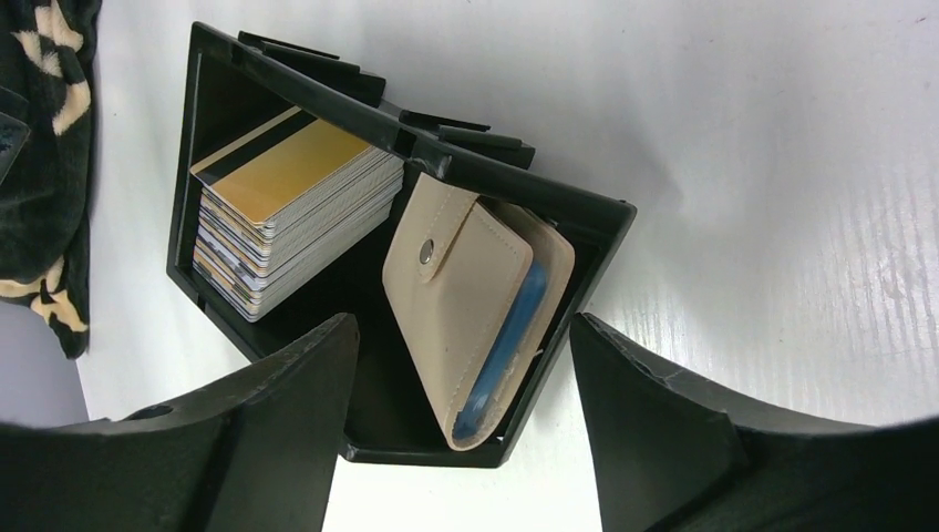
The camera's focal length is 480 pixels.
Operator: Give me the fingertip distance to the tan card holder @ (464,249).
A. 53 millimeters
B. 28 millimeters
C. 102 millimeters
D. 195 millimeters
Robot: B.
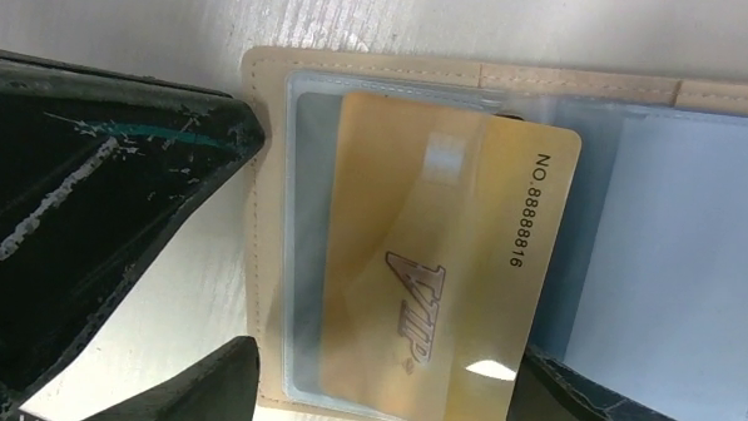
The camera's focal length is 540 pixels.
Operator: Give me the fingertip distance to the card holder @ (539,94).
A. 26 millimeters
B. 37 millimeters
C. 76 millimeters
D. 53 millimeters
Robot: C.
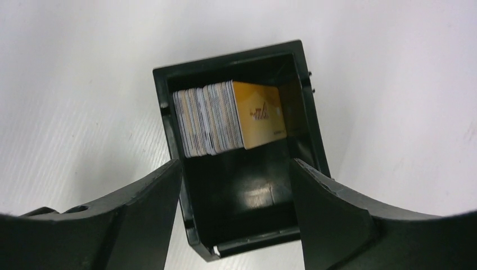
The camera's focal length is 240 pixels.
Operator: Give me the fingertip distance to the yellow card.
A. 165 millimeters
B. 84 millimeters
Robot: B.
